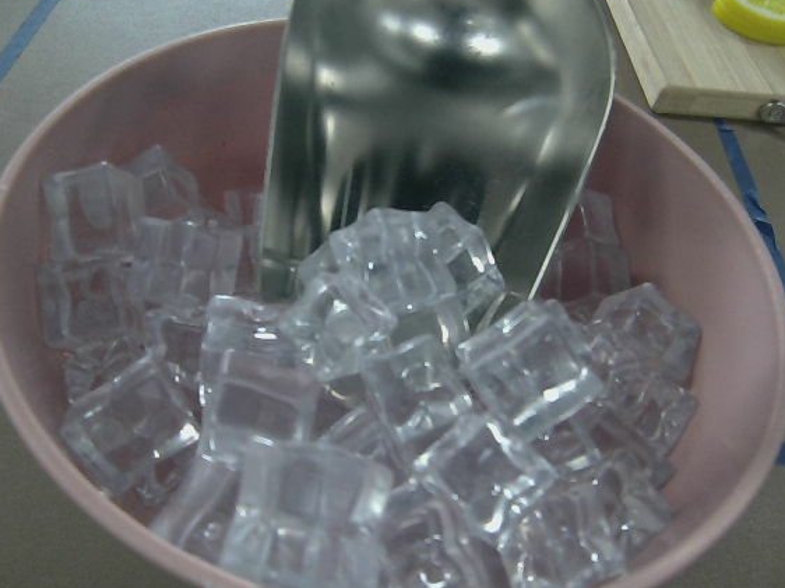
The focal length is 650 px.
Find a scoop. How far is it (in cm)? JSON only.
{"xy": [444, 78], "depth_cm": 20.8}
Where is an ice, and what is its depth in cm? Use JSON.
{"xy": [302, 537], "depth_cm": 14.4}
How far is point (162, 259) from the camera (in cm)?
19.6
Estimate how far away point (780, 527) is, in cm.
23.3
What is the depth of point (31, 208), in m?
0.172
